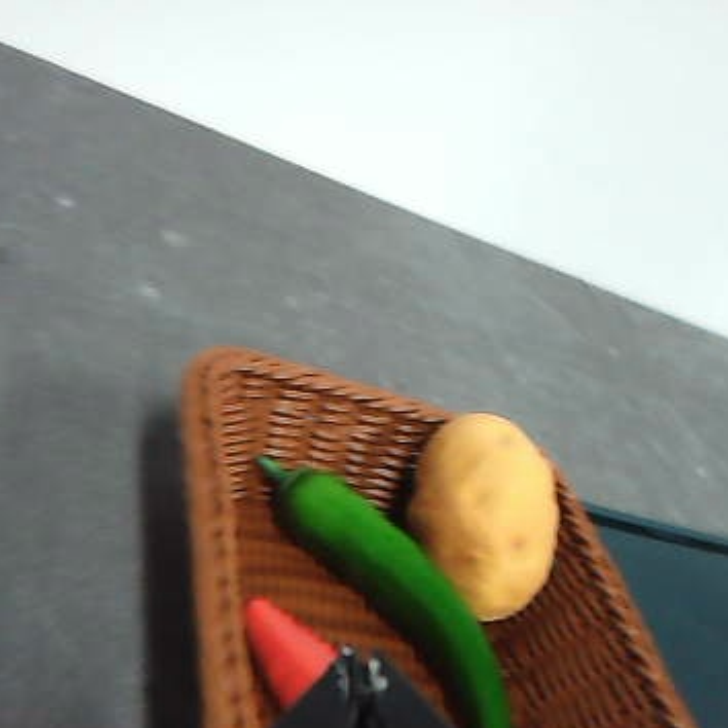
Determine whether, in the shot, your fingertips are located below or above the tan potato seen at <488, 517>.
In the shot, the fingertips are below the tan potato seen at <488, 517>.
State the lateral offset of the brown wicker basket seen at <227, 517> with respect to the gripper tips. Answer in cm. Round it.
Around 5 centimeters left.
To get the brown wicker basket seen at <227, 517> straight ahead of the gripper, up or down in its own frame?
You'd move down.
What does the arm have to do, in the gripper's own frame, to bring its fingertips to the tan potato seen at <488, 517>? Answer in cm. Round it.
Go 5 centimeters right, 7 centimeters down and 25 centimeters forward.
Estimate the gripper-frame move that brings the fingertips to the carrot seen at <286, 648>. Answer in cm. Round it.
Using the gripper's own axes, the move from the fingertips to the carrot seen at <286, 648> is 3 centimeters left, 10 centimeters down and 18 centimeters forward.
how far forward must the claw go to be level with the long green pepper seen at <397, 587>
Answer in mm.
About 229 millimeters.
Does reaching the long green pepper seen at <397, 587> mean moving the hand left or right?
Confirmed: right.
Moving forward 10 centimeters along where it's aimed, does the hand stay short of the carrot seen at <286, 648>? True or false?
True.
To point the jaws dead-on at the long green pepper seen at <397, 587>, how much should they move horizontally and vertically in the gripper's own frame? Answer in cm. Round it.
It's 2 centimeters right and 10 centimeters down.
